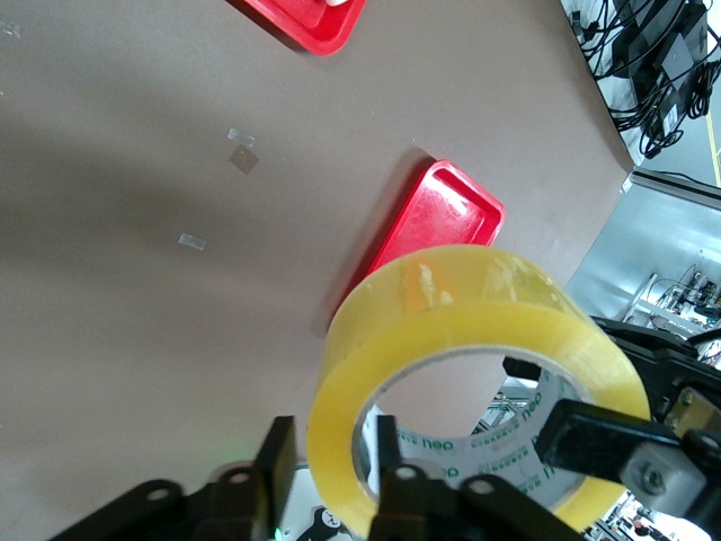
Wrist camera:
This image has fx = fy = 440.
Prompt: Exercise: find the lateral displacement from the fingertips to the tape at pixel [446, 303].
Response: right: 3.7 cm

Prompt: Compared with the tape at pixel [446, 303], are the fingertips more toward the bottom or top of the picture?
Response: bottom

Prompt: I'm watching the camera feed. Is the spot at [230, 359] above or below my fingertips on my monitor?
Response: above

